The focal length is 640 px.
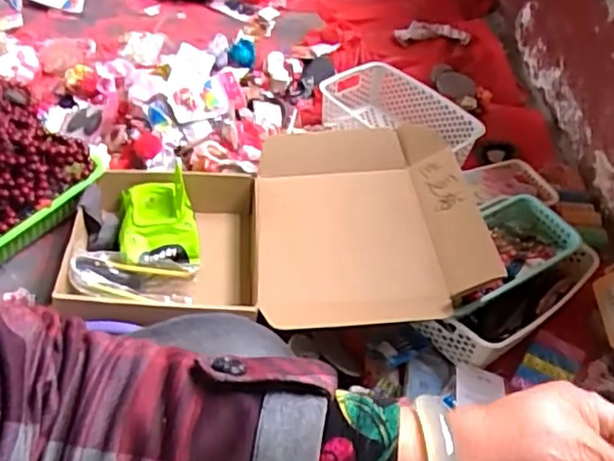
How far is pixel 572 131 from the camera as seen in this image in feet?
4.284

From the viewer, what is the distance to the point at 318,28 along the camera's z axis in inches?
62.42

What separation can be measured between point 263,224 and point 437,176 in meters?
0.305

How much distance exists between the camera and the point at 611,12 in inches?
45.73

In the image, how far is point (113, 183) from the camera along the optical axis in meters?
1.083

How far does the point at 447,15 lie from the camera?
1.725 m

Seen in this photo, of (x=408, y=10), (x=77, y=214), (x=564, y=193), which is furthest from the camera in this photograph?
(x=408, y=10)

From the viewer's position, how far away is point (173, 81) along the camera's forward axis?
130.7cm

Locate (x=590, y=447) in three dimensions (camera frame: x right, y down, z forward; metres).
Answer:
(0.123, 0.094, 0.279)

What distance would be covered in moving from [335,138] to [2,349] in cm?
86.6

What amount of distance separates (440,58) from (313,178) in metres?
0.636

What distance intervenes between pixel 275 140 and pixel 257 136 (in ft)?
0.303

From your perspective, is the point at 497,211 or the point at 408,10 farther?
the point at 408,10

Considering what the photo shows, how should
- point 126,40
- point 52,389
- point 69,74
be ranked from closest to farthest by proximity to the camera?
point 52,389
point 69,74
point 126,40

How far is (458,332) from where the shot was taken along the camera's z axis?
0.906m

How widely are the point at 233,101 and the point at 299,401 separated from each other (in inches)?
40.50

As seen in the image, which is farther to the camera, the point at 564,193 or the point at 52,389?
the point at 564,193

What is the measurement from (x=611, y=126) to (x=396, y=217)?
1.460 ft

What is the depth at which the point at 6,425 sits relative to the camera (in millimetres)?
271

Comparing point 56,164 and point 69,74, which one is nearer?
point 56,164

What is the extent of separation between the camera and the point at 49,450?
0.301 metres

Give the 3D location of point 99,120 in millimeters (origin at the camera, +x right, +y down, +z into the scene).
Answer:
(-402, -213, 1250)

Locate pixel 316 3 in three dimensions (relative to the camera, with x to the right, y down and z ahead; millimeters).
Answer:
(25, -612, 1738)
